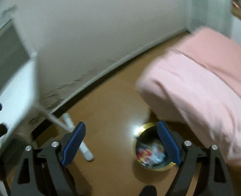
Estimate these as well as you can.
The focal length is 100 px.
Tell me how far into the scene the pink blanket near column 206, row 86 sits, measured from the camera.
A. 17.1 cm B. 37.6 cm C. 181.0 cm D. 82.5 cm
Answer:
B.
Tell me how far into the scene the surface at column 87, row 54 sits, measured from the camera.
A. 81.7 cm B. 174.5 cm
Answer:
A.
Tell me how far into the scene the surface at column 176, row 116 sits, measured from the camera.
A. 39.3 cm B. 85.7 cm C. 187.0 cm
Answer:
A.
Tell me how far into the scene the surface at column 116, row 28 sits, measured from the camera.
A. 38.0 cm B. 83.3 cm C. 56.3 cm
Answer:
B.
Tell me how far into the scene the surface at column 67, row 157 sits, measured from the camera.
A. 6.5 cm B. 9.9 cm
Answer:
A.
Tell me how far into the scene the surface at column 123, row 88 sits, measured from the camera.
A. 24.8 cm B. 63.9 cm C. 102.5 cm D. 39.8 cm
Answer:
C.
